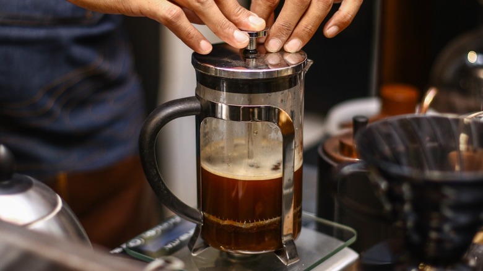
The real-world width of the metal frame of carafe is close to eighty-four millimetres.
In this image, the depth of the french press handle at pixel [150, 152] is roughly eight hundred eighteen millimetres.
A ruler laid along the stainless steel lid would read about ninety-nine millimetres.
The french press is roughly one hundred forty millimetres across.
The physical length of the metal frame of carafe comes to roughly one hundred forty-two millimetres.
